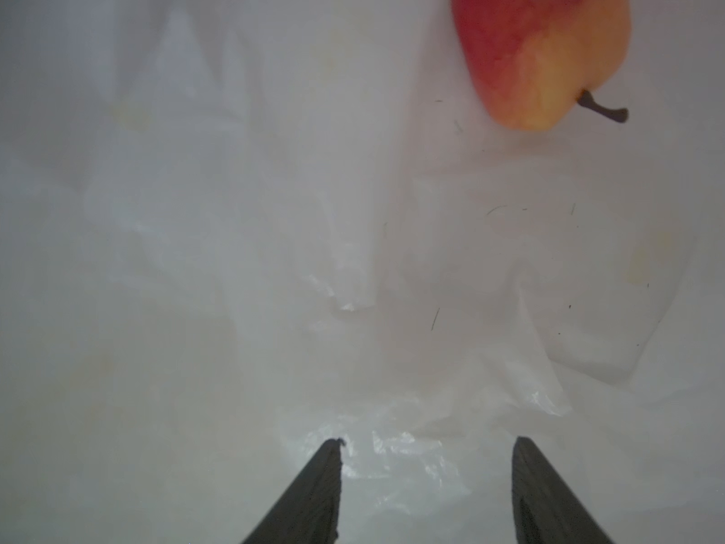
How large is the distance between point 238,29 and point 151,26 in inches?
1.30

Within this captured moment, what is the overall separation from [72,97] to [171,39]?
4.4 centimetres

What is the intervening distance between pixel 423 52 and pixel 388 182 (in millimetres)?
59

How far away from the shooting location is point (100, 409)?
0.159 metres

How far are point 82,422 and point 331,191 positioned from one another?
0.495 feet

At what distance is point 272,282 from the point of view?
15.1 centimetres

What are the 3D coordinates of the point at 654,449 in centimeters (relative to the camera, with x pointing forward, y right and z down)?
(15.3, 17.3, 9.9)

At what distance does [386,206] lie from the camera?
147 mm

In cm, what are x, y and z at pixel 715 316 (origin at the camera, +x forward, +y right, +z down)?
(14.8, 20.8, 2.4)

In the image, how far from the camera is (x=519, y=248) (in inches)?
5.87

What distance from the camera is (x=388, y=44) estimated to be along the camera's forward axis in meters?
0.142

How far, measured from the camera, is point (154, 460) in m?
0.161

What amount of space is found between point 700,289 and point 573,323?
3.19 inches

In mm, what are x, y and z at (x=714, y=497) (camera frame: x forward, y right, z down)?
(157, 224, 136)

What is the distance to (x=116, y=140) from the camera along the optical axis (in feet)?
0.482

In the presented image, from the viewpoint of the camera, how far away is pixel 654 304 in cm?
14.9

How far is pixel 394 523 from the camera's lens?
0.156 metres
